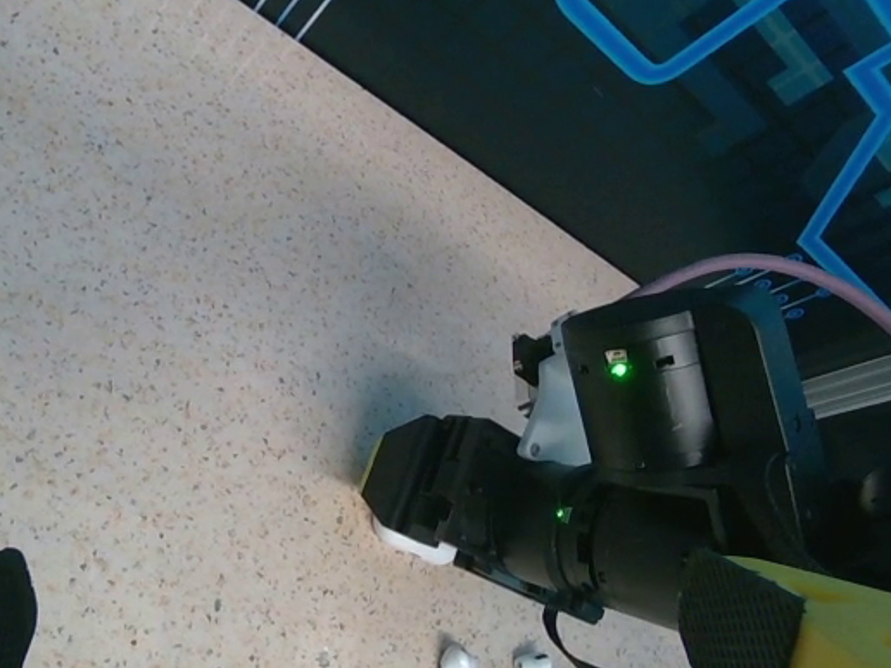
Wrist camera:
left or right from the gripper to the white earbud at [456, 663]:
Right
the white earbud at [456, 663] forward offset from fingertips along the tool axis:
7.1 inches
